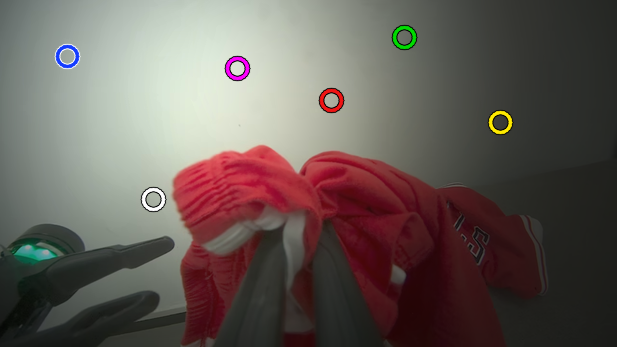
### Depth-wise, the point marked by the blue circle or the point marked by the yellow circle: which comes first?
The point marked by the blue circle

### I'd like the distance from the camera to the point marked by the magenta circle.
56.9 cm

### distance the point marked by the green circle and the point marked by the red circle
24.4 cm

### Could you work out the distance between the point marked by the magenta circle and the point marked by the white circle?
40.5 cm

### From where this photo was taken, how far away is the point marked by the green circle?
60.7 cm

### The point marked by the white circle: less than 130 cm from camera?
Yes

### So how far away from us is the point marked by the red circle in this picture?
63.1 cm

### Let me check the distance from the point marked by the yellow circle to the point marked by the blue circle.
114.7 cm

